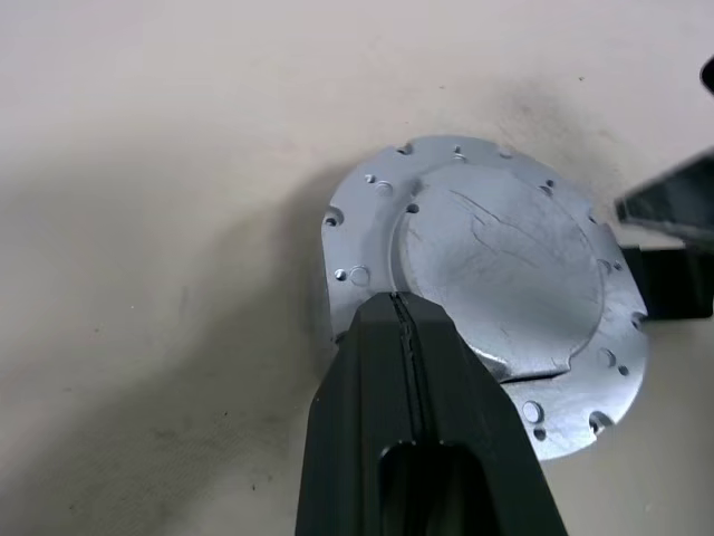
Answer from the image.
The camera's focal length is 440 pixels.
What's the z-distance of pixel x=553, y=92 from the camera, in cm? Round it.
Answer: 23 centimeters from the camera.
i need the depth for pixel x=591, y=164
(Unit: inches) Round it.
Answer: Somewhere near 8 inches.
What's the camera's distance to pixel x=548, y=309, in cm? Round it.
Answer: About 11 centimeters.
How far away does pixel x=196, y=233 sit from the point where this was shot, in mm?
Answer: Pixel x=196, y=233 sits about 135 millimeters away.
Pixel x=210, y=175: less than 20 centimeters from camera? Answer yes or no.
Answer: yes
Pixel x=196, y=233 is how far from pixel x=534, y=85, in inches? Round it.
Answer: Roughly 8 inches.
